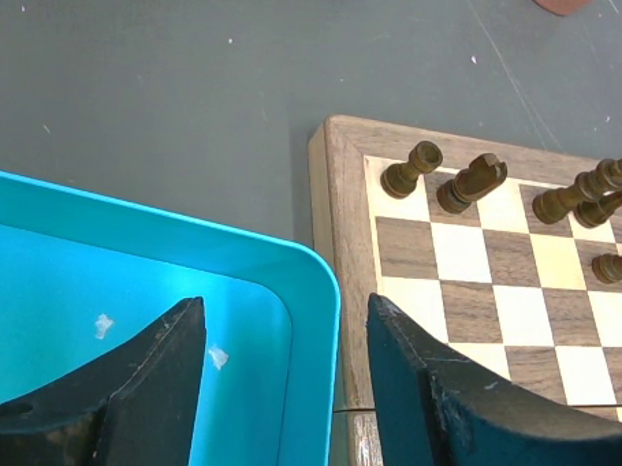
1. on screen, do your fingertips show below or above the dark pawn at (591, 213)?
below
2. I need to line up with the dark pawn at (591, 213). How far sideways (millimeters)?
right 169 mm
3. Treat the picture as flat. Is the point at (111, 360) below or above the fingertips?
below
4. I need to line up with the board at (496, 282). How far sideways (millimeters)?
right 105 mm
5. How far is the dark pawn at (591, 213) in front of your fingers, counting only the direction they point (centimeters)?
12.0 cm
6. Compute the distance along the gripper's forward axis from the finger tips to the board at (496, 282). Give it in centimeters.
7.4 cm
